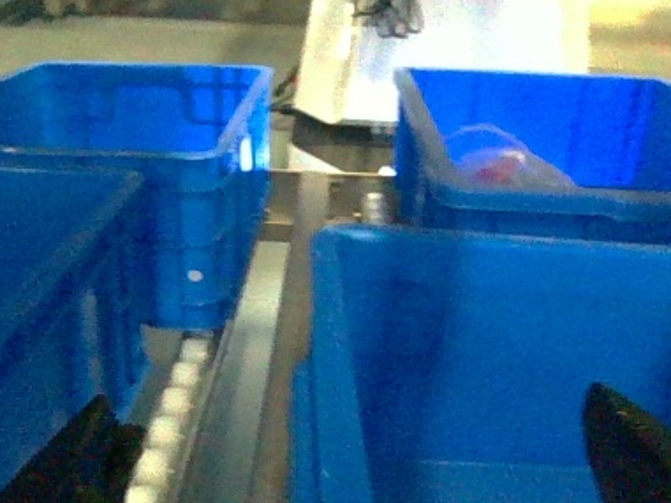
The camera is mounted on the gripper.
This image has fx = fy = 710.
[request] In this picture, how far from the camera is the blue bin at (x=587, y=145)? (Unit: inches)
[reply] approximately 37.0 inches
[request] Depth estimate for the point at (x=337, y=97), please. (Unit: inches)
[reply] approximately 48.6 inches
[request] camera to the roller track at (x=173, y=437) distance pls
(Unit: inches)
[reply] approximately 20.4 inches
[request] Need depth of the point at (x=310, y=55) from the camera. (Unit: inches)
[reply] approximately 50.9 inches
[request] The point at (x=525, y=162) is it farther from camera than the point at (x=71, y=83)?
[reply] no
